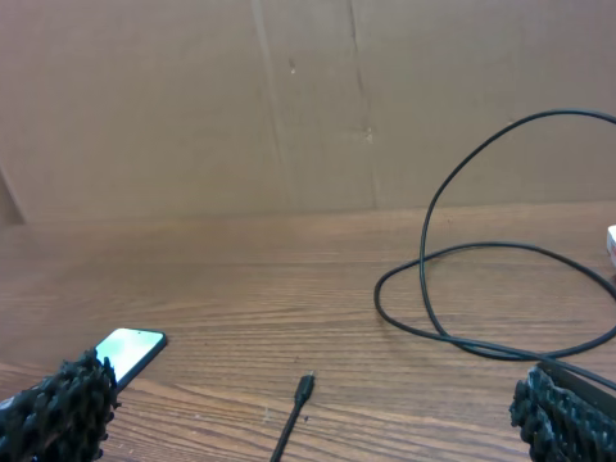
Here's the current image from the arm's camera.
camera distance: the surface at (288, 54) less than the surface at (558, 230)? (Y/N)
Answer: N
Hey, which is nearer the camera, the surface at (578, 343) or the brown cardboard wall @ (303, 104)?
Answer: Between the surface at (578, 343) and the brown cardboard wall @ (303, 104), the one closer to the camera is the surface at (578, 343).
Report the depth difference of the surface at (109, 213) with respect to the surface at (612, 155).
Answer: The camera's distance to the surface at (109, 213) is greater than its distance to the surface at (612, 155) by 371 mm.
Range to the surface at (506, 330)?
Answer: In this image, the depth of the surface at (506, 330) is roughly 354 mm.
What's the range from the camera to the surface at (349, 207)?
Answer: The surface at (349, 207) lies at roughly 667 mm from the camera.
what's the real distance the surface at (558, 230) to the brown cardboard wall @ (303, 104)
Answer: The surface at (558, 230) and the brown cardboard wall @ (303, 104) are 386 mm apart.
